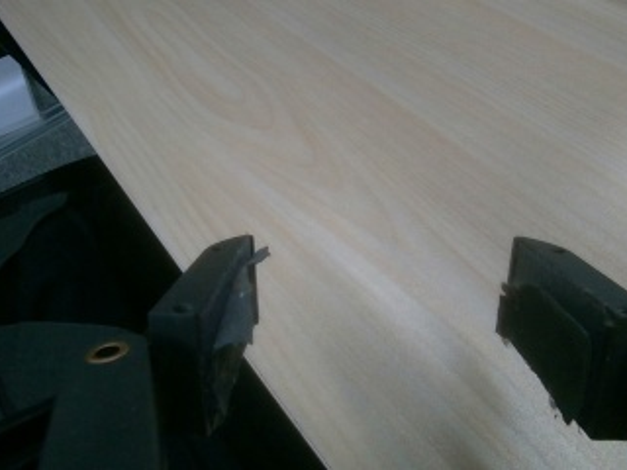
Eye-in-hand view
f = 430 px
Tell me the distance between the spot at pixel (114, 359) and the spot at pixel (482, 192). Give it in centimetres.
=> The distance is about 12.8 centimetres.
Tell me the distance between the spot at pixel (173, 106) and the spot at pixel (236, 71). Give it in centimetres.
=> The distance is about 3.4 centimetres.
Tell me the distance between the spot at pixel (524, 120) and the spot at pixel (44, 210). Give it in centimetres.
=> The distance is about 29.1 centimetres.
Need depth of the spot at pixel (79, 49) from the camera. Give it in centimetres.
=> That's 23.2 centimetres.
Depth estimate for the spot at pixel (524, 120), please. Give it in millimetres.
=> Somewhere near 164 millimetres.
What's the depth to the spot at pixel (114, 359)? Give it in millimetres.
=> Around 65 millimetres.
